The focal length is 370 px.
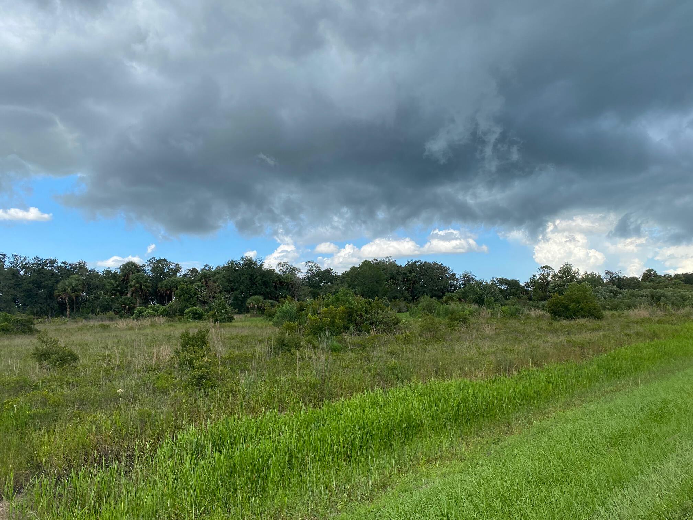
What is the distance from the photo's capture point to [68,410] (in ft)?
19.5

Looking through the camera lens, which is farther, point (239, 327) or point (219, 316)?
point (219, 316)

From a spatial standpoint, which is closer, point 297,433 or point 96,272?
point 297,433

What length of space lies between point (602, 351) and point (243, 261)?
4899 cm

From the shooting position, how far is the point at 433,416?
5809mm

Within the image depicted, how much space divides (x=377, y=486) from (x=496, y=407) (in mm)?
3434

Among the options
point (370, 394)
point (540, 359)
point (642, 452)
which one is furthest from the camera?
point (540, 359)

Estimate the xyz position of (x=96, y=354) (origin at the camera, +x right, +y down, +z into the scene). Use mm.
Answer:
(-8261, 3106, 12102)

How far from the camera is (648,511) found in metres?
2.32

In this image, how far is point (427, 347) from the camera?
42.5ft

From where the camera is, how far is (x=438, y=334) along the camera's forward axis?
16203 mm

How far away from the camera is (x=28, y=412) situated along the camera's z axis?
18.2 ft

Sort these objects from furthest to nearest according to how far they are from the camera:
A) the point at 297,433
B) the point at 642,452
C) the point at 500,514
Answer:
the point at 297,433
the point at 642,452
the point at 500,514

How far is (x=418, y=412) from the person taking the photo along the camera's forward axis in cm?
571

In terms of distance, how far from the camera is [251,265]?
54.6m

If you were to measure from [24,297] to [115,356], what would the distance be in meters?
62.8

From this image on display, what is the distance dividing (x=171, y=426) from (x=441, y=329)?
14413mm

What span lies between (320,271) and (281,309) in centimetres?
5233

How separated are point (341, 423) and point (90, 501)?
9.32ft

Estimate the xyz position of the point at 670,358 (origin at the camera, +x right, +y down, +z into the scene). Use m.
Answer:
(9.50, 2.88, 10.74)

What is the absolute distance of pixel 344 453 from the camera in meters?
4.72

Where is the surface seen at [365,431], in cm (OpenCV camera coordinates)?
(27, 237, 507)

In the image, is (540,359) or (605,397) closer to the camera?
(605,397)
